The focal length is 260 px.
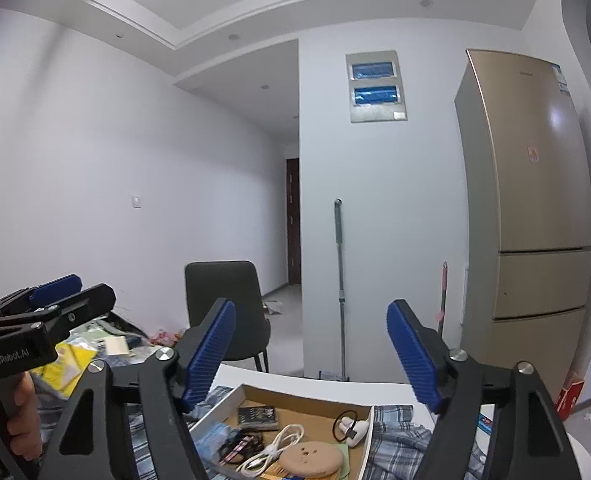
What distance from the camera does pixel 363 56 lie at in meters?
1.294

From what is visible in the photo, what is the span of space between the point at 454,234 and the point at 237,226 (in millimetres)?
2470

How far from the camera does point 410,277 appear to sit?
51.10 inches

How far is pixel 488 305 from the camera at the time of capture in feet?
2.608

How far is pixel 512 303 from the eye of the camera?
0.684 metres

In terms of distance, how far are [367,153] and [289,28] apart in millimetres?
1152

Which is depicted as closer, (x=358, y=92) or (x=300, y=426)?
(x=300, y=426)

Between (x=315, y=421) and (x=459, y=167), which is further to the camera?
(x=459, y=167)

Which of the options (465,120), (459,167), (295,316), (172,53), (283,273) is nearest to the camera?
(465,120)

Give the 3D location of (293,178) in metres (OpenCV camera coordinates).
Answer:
(-0.034, -1.067, 4.388)

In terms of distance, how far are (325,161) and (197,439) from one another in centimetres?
142.9

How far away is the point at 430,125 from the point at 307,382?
1384 millimetres

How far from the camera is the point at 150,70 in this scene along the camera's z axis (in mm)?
1646

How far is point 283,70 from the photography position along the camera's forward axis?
1957mm

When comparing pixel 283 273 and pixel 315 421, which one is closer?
pixel 315 421

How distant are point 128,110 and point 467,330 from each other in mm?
2722

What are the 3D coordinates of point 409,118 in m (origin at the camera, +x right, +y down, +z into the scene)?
(0.640, -0.685, 1.243)

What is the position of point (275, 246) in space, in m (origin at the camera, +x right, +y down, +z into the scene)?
(-0.313, 0.107, 4.091)

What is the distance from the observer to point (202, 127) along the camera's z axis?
95.02 inches

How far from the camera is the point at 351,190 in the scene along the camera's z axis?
140.2 cm

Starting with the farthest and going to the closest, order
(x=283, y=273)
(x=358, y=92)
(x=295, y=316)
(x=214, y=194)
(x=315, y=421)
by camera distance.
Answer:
1. (x=283, y=273)
2. (x=295, y=316)
3. (x=214, y=194)
4. (x=358, y=92)
5. (x=315, y=421)

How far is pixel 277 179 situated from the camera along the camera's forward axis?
13.573 ft

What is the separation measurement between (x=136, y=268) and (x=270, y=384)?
1.742 meters
